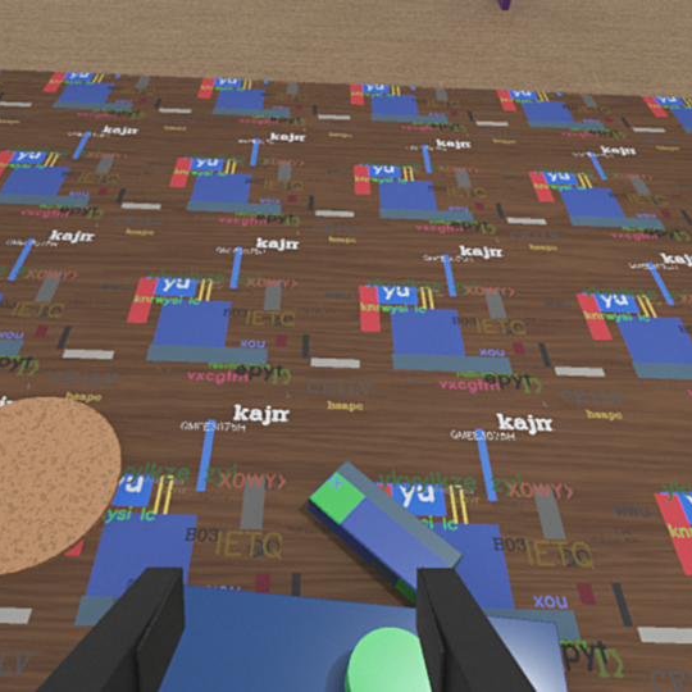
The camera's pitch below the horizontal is 49°.
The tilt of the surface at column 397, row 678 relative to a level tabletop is 0°.
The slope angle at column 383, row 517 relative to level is 0°.
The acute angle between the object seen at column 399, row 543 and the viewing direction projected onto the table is 54°.
